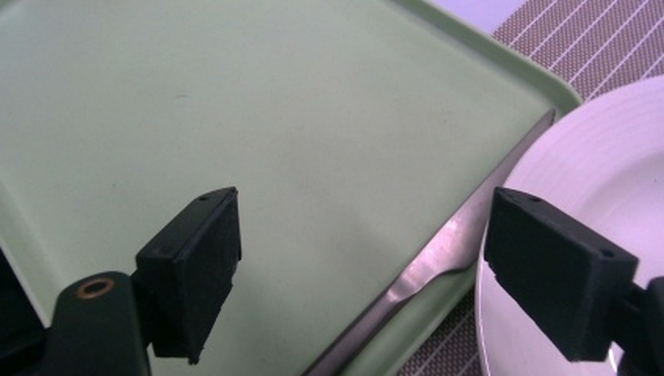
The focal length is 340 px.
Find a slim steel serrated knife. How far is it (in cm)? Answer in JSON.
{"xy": [448, 254], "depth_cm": 16.0}
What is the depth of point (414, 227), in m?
0.169
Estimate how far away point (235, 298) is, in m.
0.168
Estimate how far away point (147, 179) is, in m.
0.196
